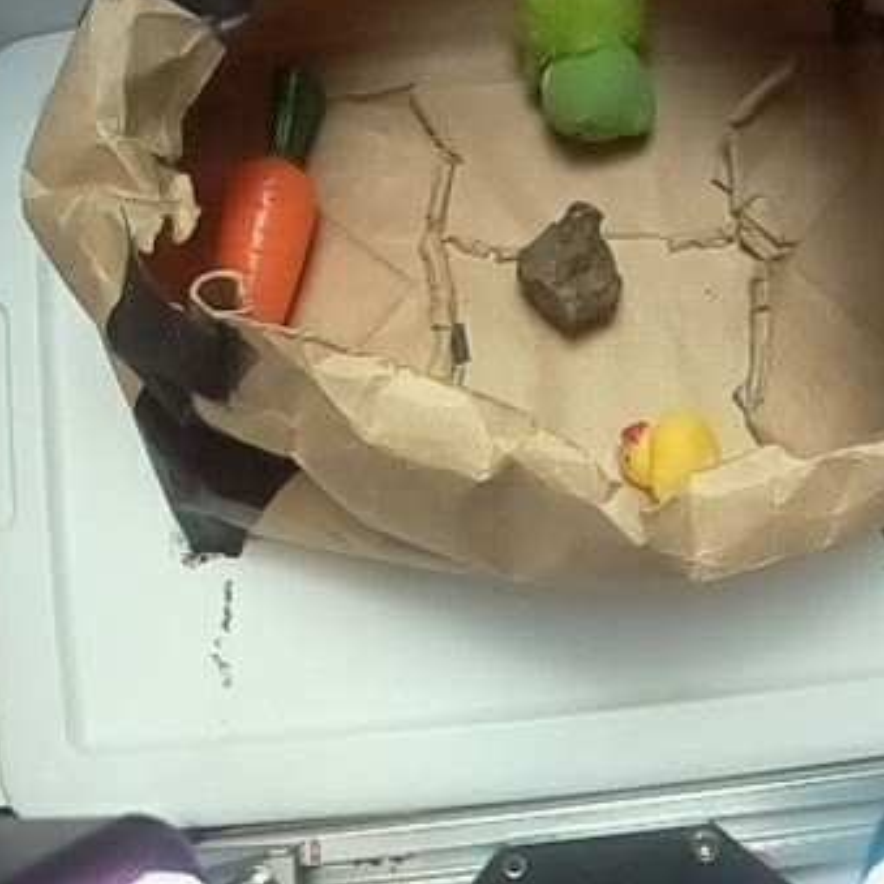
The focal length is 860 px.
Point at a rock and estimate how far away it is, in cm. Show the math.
Pixel: (569, 277)
Edge pixels: (542, 232), (614, 310)
Size in the image = sqrt((614 - 542)^2 + (310 - 232)^2) = 106 px
True size ≈ 3.6 cm
Depth = focal length * true size / size in the image = 860 * 3.6 / 106 = 29.2 cm
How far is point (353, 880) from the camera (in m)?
0.28
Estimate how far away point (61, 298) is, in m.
0.30
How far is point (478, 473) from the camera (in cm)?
18.8
